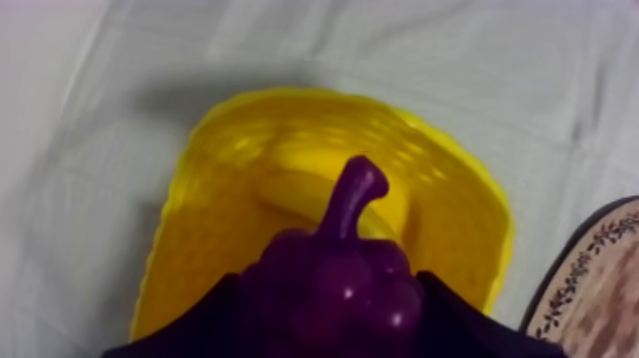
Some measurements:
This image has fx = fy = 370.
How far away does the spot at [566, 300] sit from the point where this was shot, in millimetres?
274 millimetres
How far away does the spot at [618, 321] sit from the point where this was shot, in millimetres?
268 millimetres
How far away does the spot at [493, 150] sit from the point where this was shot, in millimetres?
304 millimetres
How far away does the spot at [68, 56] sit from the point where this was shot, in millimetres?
344 millimetres
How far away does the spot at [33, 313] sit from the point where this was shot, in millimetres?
339 millimetres
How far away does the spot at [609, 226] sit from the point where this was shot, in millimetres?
273 millimetres
